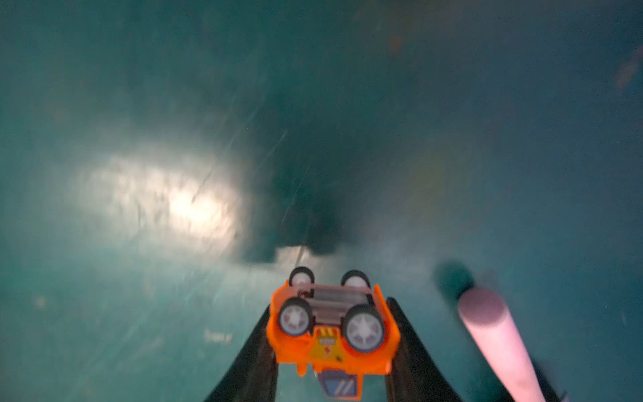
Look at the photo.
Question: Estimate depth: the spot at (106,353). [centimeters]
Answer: 11.4 cm.

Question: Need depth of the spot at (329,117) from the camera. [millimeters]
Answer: 100 mm.

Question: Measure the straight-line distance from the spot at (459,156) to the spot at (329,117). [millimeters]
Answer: 72 mm.

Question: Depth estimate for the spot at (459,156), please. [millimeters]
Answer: 118 mm.

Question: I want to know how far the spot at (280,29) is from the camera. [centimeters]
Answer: 8.7 cm.

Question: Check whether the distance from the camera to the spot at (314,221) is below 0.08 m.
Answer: Nope.

